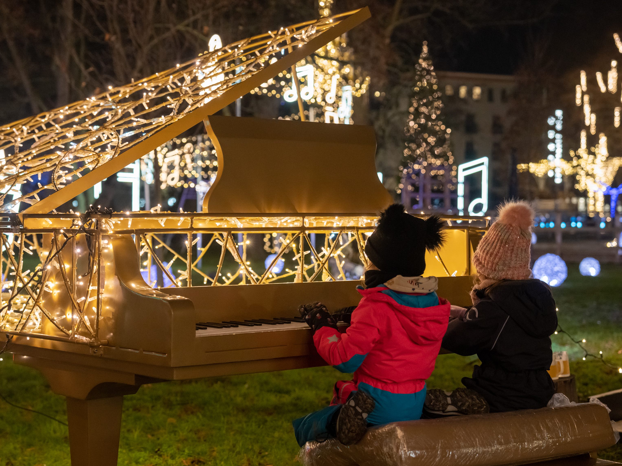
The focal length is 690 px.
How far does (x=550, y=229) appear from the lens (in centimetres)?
2689

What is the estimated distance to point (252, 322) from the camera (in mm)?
3504

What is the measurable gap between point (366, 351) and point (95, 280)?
4.37 feet

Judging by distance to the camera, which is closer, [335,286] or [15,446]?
[335,286]

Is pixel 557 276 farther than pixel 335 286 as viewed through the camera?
Yes

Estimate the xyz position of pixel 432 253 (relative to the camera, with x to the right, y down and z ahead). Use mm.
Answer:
(866, 147, 4941)

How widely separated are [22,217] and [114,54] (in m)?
10.9

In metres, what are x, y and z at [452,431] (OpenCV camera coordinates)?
(0.65, 0.92, 3.19)

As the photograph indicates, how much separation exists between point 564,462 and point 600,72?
29.2 metres

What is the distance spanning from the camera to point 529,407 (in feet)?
12.1

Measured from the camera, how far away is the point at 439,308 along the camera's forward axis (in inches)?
130

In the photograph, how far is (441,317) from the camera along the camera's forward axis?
10.8 feet

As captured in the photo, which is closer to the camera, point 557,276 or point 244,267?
point 244,267

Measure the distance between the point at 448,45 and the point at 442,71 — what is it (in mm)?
19789

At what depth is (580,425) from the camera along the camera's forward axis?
353 centimetres

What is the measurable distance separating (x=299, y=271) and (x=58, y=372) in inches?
57.4

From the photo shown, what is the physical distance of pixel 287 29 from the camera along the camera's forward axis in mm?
5320

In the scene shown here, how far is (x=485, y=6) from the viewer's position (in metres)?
16.9

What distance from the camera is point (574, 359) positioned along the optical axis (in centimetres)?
856

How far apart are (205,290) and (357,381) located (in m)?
0.89

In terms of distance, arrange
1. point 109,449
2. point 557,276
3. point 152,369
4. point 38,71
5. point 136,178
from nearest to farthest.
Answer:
point 152,369, point 109,449, point 136,178, point 557,276, point 38,71

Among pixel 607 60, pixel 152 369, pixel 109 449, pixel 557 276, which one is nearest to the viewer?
pixel 152 369

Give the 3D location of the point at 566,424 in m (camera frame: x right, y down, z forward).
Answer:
(1.29, 0.97, 3.49)
